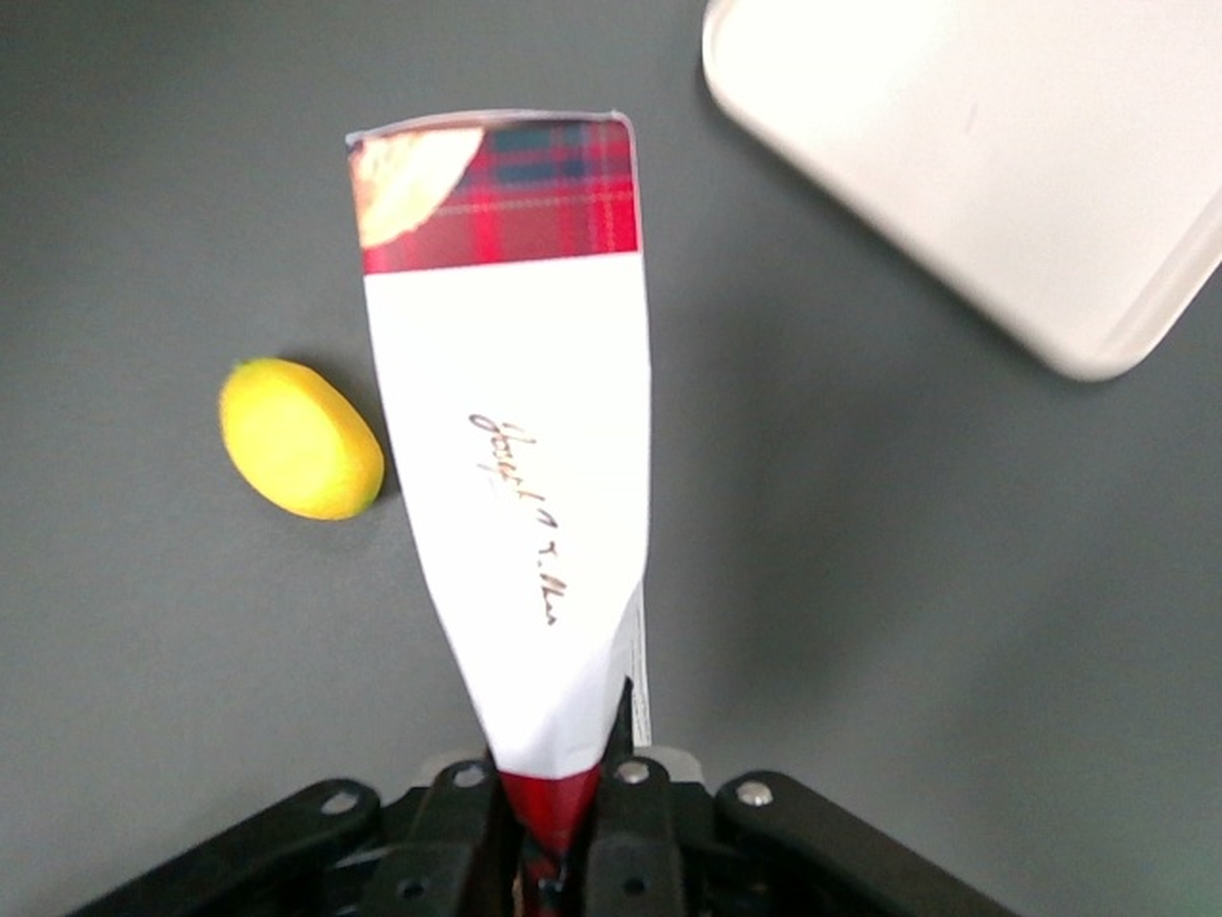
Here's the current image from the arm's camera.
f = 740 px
Q1. Does the width of the yellow lemon @ [302, 447] exceed 10 centimetres? Answer yes or no.
A1. No.

Q2. Whats the length of the yellow lemon @ [302, 447]
Give it in cm.
A2. 7.4 centimetres.

